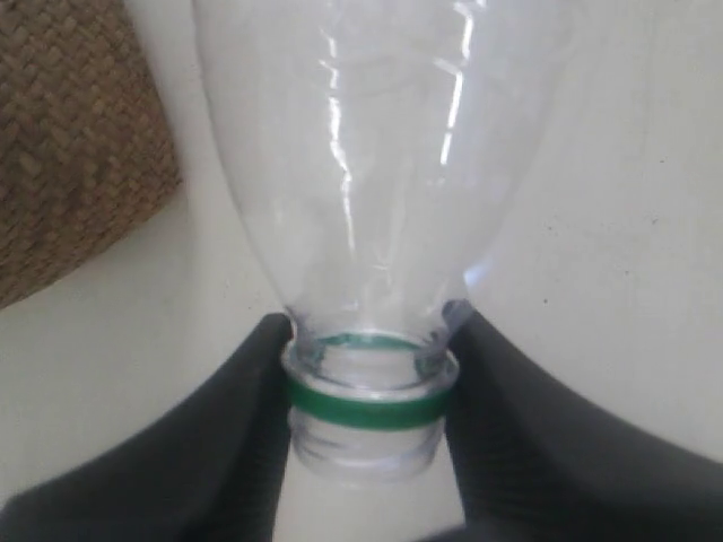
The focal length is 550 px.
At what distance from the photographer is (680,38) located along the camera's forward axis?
0.172m

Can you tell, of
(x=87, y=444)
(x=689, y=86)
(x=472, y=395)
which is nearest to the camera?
(x=472, y=395)

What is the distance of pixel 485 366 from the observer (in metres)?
0.096

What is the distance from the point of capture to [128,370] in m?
0.333

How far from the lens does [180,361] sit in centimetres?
31.2

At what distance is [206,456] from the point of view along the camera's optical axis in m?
0.072

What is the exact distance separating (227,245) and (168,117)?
2.65 inches

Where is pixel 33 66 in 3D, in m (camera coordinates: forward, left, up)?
(0.201, 0.117, 0.064)

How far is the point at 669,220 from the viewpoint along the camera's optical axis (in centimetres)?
18.6

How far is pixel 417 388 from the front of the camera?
111mm

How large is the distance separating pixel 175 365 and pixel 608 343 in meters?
0.225

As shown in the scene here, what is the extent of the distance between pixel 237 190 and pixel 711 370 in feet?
0.665

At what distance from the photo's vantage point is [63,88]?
0.690 ft

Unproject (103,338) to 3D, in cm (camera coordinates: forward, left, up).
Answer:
(33.5, 15.3, -5.5)

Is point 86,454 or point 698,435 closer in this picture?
point 698,435

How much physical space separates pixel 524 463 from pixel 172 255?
9.77 inches

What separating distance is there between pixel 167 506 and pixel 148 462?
0.039 feet

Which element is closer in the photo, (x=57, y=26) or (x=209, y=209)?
(x=57, y=26)

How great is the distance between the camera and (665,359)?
197 mm

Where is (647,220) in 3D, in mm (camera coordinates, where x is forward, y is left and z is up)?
(189, -97, 8)

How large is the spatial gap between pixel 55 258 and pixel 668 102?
23.9 centimetres

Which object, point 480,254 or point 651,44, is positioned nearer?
point 651,44

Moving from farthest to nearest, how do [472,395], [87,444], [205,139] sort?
[87,444]
[205,139]
[472,395]
